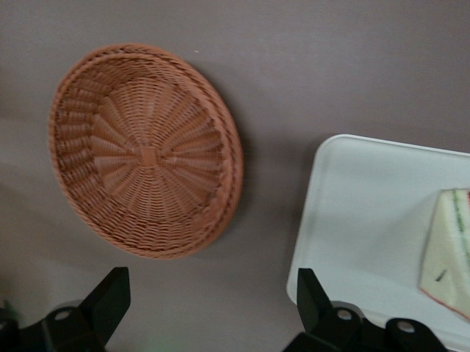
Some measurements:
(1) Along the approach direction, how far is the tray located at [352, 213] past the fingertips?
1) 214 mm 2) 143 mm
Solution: 1
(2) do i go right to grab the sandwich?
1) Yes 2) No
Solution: 1
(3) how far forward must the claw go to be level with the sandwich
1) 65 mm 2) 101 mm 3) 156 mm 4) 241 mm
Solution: 3
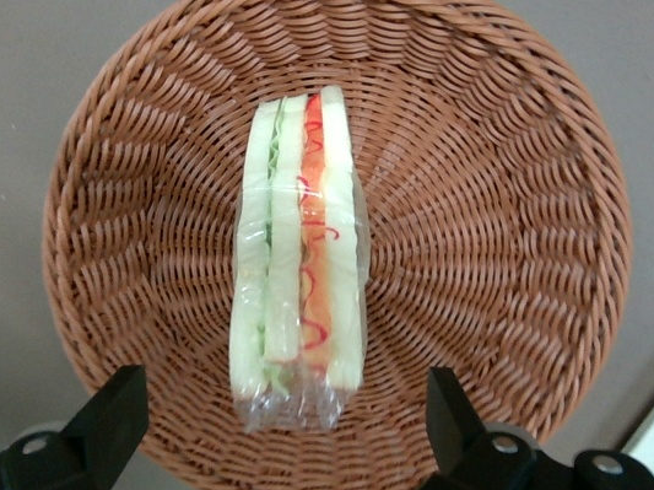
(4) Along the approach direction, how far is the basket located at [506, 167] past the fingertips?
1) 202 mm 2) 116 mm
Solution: 2
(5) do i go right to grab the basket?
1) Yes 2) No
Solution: 1
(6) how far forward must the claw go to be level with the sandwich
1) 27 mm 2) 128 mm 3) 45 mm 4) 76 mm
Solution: 1
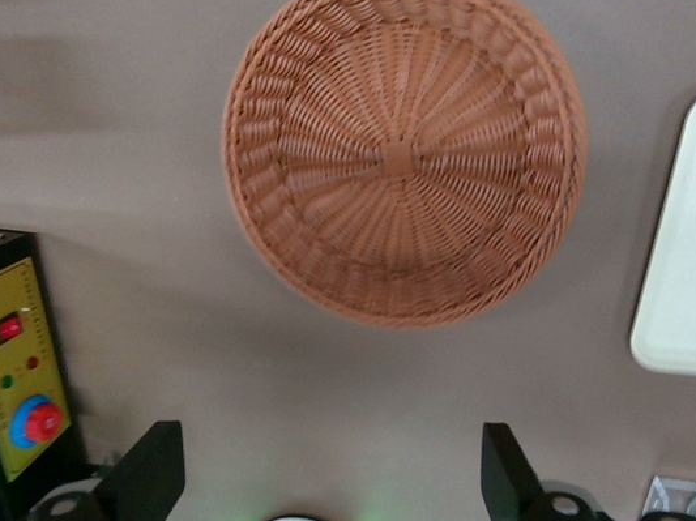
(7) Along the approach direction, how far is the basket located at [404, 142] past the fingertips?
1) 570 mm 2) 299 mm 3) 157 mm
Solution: 2
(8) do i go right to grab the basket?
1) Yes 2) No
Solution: 1
